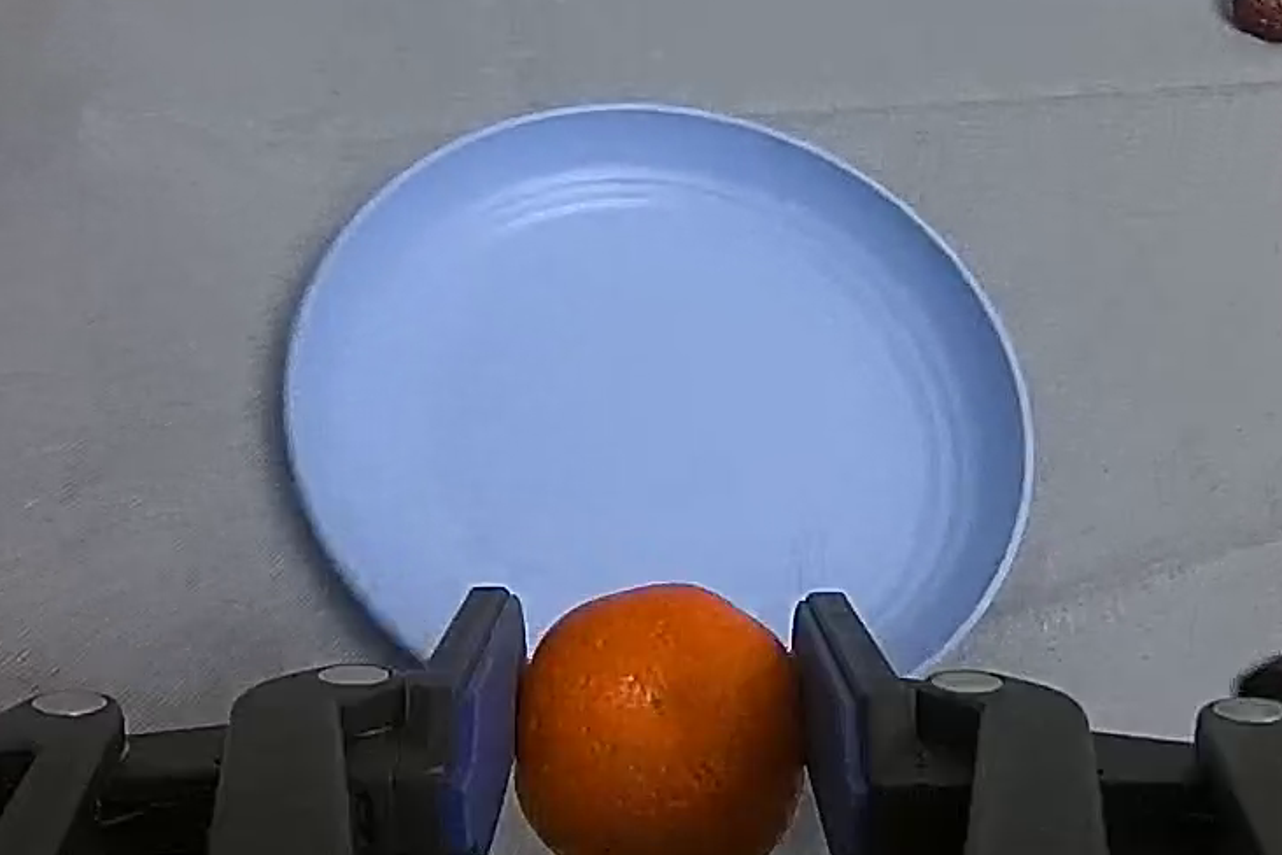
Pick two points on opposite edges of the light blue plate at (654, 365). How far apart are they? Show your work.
Physical size: about 20.1 cm
Opposite edges: (284, 369), (1028, 393)
Apparent size = sqrt((1028 - 284)^2 + (393 - 369)^2) = 744 px
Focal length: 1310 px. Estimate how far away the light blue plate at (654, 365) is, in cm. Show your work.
Depth = focal length * physical size / apparent size = 1310 * 20.1 / 744 = 35.4 cm
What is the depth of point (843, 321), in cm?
37.9
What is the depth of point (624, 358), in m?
0.364
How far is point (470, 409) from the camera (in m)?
0.345
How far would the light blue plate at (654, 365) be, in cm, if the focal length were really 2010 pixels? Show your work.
Depth = focal length * physical size / apparent size = 2010 * 20.1 / 744 = 54.3 cm
